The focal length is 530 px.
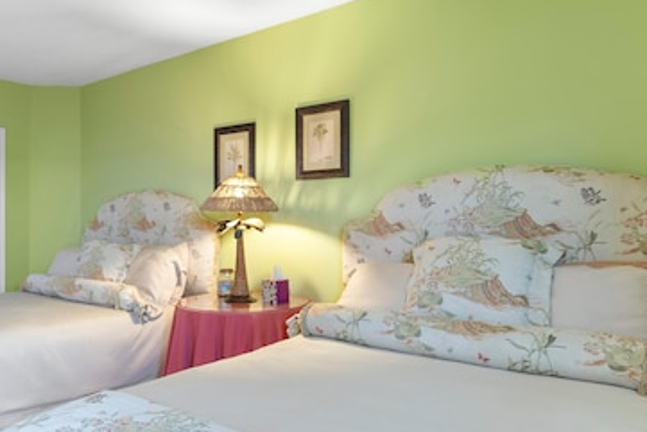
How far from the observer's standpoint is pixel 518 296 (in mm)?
1938

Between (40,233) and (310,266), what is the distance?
8.39 feet

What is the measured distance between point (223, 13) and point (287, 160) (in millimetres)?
869

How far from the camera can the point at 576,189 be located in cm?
222

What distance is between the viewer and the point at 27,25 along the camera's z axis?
2.96m

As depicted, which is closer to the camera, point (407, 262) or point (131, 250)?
point (407, 262)

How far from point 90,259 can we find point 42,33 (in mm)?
1400

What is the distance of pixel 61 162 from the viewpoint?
4.23 metres

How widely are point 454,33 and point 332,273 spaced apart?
131 cm

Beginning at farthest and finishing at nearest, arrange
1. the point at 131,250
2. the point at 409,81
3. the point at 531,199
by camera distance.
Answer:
1. the point at 131,250
2. the point at 409,81
3. the point at 531,199

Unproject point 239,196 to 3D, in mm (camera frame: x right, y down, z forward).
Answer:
(-458, -102, 2804)

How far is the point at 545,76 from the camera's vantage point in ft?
7.86

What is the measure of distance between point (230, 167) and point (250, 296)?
0.87 metres

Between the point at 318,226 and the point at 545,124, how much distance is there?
3.96ft

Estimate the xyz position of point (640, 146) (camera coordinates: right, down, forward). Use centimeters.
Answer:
(118, -26, 221)

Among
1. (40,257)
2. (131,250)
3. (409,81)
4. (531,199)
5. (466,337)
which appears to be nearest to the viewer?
(466,337)

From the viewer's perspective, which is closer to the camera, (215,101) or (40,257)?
(215,101)

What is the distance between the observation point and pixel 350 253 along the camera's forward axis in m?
2.73

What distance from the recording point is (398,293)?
228cm

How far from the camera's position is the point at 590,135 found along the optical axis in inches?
90.4

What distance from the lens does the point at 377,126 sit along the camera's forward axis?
2805mm

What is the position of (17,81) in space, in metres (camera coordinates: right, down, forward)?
(-2.45, -1.07, 4.05)

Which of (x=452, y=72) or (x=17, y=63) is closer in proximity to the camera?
(x=452, y=72)
